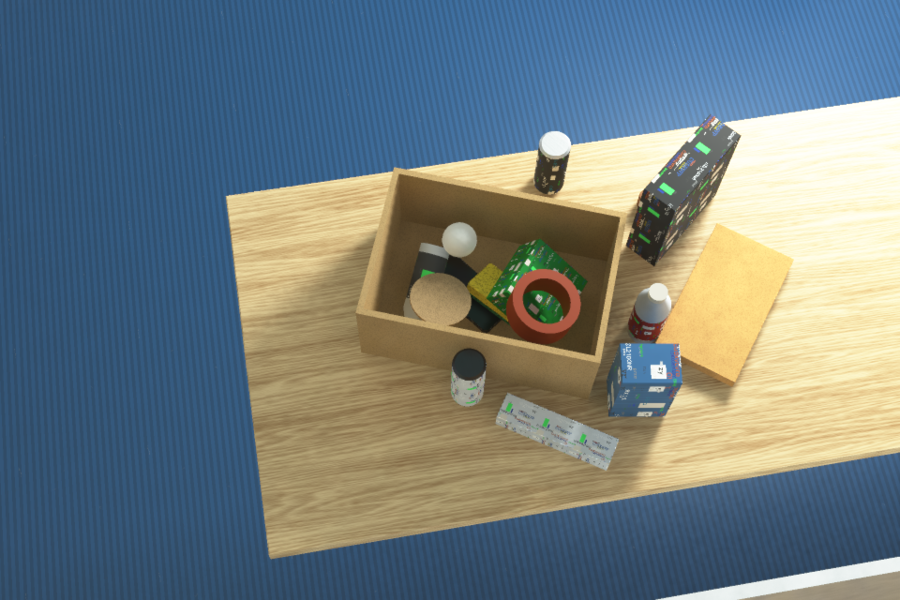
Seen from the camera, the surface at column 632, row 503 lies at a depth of 9.2 feet.
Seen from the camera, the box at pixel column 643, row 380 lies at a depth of 6.4 feet.
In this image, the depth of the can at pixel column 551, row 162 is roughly 7.0 feet.
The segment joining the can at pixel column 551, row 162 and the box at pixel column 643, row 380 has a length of 1.4 feet.
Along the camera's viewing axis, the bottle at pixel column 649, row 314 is 6.7 feet out.
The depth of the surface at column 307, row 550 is 6.6 feet.
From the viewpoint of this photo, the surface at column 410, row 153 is 10.3 feet away.
